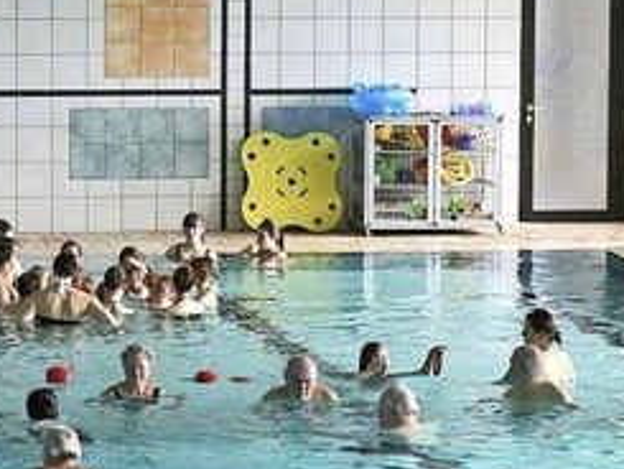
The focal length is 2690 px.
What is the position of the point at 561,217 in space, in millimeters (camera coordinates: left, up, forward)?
(-2209, 146, 24008)

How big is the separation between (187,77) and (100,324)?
19.0ft

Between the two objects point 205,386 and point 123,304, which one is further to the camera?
point 123,304

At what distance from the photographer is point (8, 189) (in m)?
22.7

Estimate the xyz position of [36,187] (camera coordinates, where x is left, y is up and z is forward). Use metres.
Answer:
(2.33, 0.40, 22.75)

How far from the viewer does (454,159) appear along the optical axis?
23233mm

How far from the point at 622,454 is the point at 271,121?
1025 centimetres

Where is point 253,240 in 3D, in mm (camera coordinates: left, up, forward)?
(477, -52, 21940)

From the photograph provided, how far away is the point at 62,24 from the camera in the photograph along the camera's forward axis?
74.3 ft

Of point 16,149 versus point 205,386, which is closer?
point 205,386

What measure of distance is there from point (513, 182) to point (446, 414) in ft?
31.2

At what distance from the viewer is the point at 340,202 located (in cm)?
2318

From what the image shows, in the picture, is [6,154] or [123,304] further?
[6,154]

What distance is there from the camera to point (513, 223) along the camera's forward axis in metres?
23.8

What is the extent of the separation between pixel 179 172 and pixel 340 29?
183 centimetres

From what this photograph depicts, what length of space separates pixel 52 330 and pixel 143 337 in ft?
2.19

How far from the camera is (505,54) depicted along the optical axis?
922 inches

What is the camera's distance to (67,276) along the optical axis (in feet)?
58.2

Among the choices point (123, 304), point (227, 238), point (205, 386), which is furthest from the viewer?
point (227, 238)

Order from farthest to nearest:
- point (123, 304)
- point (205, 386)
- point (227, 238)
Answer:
point (227, 238) → point (123, 304) → point (205, 386)

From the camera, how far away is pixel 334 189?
76.1 ft

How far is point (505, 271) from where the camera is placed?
67.9 feet

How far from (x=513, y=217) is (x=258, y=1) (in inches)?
118
